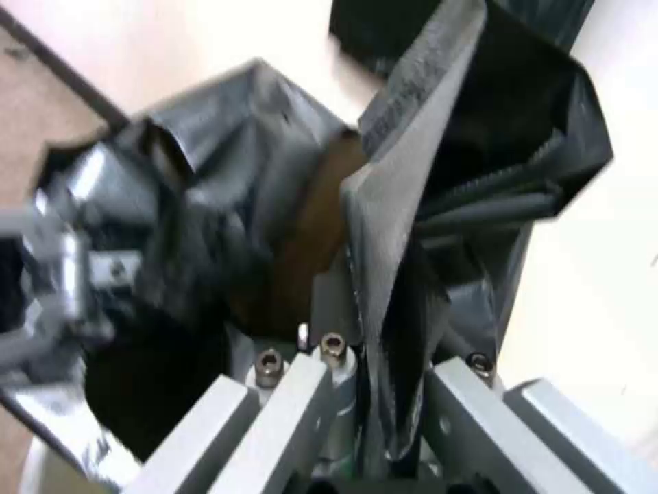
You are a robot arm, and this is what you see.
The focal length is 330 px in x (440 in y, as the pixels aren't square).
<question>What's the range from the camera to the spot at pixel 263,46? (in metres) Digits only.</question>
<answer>0.558</answer>
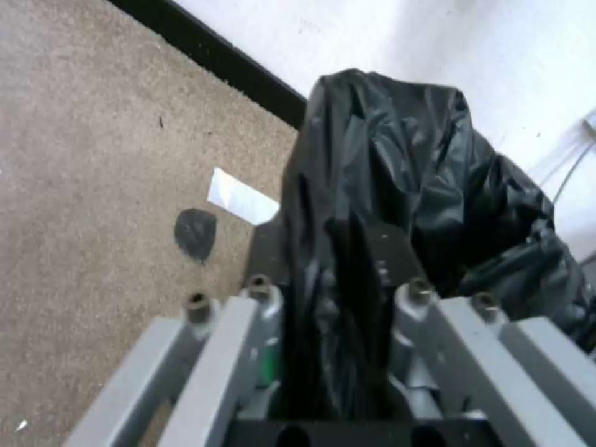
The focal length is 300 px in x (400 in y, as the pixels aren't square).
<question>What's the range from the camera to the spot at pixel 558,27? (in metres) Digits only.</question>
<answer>0.445</answer>
